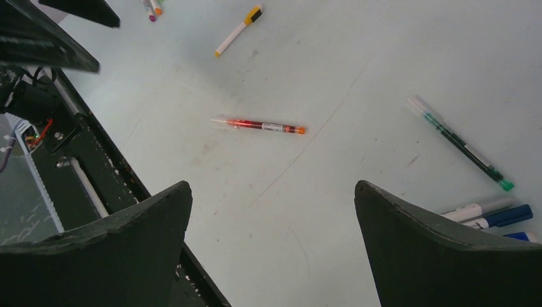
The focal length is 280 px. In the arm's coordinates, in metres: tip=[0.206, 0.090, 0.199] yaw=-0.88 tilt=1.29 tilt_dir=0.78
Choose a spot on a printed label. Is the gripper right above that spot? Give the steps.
Printed label: at (271, 127)
Going straight down, the gripper lands at: (320, 230)
Gap right in the picture ≈ -0.055 m
Gap up in the picture ≈ 0.138 m
Picture right, in the arm's axes = (cos(yaw), sin(yaw)) = (cos(-0.88), sin(-0.88)) = (0.637, -0.771)
Picture up, in the arm's axes = (-sin(yaw), cos(yaw)) = (0.771, 0.637)
Move = gap right × picture right + gap up × picture up = -0.055 × (0.637, -0.771) + 0.138 × (0.771, 0.637) = (0.071, 0.130) m
Goal = tip + move = (0.206, 0.090) + (0.071, 0.130) = (0.277, 0.220) m
Length of the move = √(0.071² + 0.130²) = 0.148 m
Lined up (within 0.02 m)? 0.148 ≥ 0.02, so no
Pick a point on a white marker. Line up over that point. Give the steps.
White marker: at (473, 210)
Going straight down, the gripper lands at: (320, 230)
Gap right in the picture ≈ 0.157 m
Gap up in the picture ≈ 0.011 m
Picture right, in the arm's axes = (cos(yaw), sin(yaw)) = (cos(-0.88), sin(-0.88)) = (0.637, -0.771)
Picture up, in the arm's axes = (-sin(yaw), cos(yaw)) = (0.771, 0.637)
Move = gap right × picture right + gap up × picture up = 0.157 × (0.637, -0.771) + 0.011 × (0.771, 0.637) = (0.108, -0.114) m
Goal = tip + move = (0.206, 0.090) + (0.108, -0.114) = (0.314, -0.024) m
Length of the move = √(0.108² + (-0.114)²) = 0.157 m
Lined up before moving (within 0.02 m)? 0.157 ≥ 0.02, so no
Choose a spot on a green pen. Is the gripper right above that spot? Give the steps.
Green pen: at (429, 114)
Going straight down, the gripper lands at: (320, 230)
Gap right in the picture ≈ 0.140 m
Gap up in the picture ≈ 0.127 m
Picture right, in the arm's axes = (cos(yaw), sin(yaw)) = (cos(-0.88), sin(-0.88)) = (0.637, -0.771)
Picture up, in the arm's axes = (-sin(yaw), cos(yaw)) = (0.771, 0.637)
Move = gap right × picture right + gap up × picture up = 0.140 × (0.637, -0.771) + 0.127 × (0.771, 0.637) = (0.187, -0.027) m
Goal = tip + move = (0.206, 0.090) + (0.187, -0.027) = (0.393, 0.063) m
Length of the move = √(0.187² + (-0.027)²) = 0.189 m
Lined up (within 0.02 m)? 0.189 ≥ 0.02, so no
